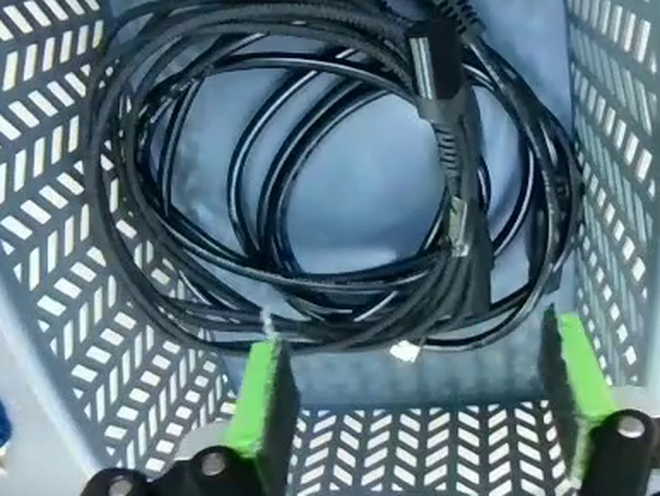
(1) Depth-wise, which is further back, the spot at (607,325) or the spot at (284,100)?
Solution: The spot at (284,100)
(2) Can you tell how far the spot at (578,118) is from the camera?
Solution: 23.9 cm
(3) Could you figure out which of the spot at (262,5) and the spot at (108,348) is farther away?
Solution: The spot at (108,348)
(4) Can you tell how far the spot at (513,65) is from the camera?
Solution: 24.6 cm
